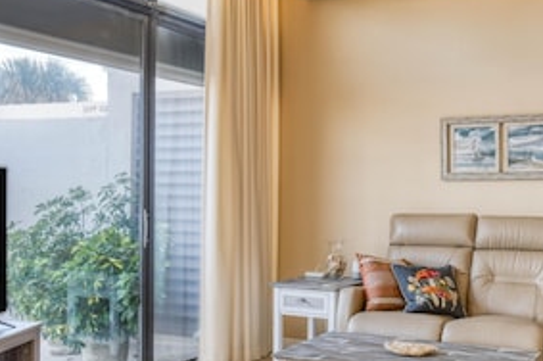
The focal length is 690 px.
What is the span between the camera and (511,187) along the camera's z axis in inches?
182

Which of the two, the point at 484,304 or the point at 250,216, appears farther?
the point at 250,216

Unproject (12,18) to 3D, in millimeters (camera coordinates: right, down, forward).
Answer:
(-1307, -827, 3909)

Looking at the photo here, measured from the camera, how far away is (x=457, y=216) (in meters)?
4.58

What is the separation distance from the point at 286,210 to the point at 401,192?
100 centimetres

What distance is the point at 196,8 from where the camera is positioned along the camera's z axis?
5.06 metres

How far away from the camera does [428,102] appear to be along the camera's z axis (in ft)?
16.4

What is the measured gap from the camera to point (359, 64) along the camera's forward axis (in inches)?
210

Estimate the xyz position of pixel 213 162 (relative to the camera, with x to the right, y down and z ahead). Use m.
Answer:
(-0.37, -0.12, 4.82)

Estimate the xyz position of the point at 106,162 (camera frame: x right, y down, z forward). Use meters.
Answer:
(-0.98, -0.10, 4.44)

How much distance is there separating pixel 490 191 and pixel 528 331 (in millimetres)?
1325

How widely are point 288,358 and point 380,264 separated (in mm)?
1483

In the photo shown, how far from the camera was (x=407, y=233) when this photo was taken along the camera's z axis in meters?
4.72

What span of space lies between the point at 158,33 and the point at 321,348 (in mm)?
2559

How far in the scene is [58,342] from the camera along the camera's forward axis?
410 cm

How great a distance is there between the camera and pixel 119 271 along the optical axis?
177 inches

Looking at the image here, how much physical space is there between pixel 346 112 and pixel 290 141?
528 mm

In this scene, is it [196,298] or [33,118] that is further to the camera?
[196,298]

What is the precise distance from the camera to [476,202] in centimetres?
475

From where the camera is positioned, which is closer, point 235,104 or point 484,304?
point 484,304

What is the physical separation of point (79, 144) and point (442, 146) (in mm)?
2423
